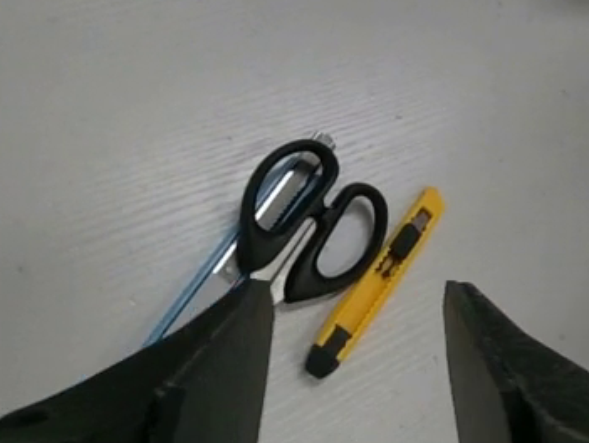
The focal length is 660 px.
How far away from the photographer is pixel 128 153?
279 millimetres

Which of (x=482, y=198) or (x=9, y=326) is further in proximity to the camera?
(x=482, y=198)

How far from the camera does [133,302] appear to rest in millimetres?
265

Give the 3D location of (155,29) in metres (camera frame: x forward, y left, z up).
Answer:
(0.295, 0.060, 0.084)

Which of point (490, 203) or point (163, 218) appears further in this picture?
point (490, 203)

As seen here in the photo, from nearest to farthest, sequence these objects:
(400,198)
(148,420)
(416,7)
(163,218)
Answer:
1. (148,420)
2. (163,218)
3. (400,198)
4. (416,7)

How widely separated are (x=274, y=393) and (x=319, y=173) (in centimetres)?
9.4

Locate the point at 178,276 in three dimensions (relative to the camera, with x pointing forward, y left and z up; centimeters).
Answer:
(27.1, 4.6, -2.2)

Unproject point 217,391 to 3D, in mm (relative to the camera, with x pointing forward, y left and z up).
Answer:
(98, 11, -25)

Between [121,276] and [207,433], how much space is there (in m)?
0.183

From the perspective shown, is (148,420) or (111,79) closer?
(148,420)

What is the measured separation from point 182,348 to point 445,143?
23.5 centimetres

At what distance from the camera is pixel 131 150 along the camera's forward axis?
28.0cm

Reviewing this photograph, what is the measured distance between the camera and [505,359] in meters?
0.091

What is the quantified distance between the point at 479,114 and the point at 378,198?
0.260ft

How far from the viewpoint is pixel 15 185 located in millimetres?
267

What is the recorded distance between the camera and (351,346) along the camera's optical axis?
27.2 centimetres

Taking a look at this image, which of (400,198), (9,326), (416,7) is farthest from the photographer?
(416,7)

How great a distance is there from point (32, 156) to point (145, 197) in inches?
1.76

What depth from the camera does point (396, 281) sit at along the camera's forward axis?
0.938 feet

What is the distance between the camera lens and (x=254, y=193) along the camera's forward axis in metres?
0.267

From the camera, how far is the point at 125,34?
0.956ft
